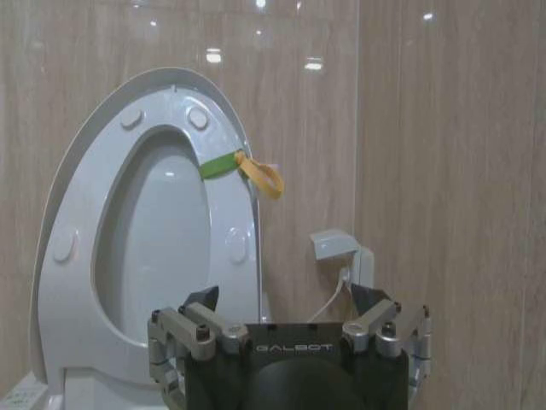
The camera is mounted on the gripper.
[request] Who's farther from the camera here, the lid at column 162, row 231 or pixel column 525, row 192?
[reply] The lid at column 162, row 231
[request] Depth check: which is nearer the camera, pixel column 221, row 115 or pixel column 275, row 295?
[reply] Pixel column 221, row 115
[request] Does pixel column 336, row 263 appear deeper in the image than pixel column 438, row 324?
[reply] Yes
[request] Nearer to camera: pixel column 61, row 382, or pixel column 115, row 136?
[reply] Pixel column 61, row 382
